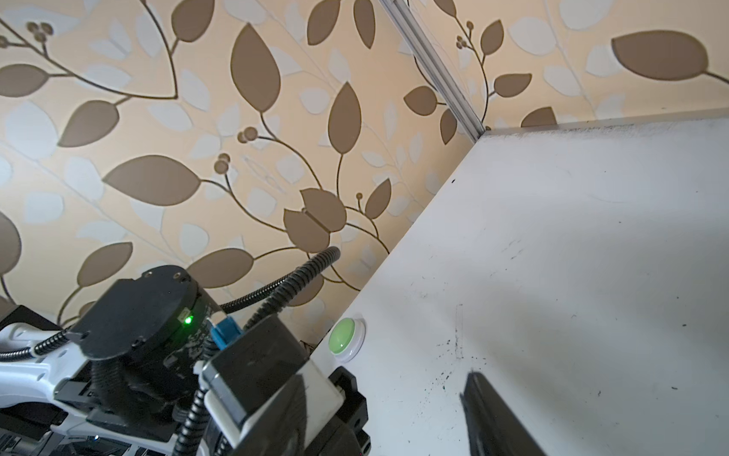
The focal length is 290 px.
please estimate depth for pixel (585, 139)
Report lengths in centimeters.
48.1 centimeters
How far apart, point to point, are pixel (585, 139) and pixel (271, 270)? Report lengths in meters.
0.705 meters
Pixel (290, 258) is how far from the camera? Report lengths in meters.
0.731 meters
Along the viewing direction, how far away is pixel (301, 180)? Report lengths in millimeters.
698 millimeters
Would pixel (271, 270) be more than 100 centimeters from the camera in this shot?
No
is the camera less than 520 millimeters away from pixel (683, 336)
Yes
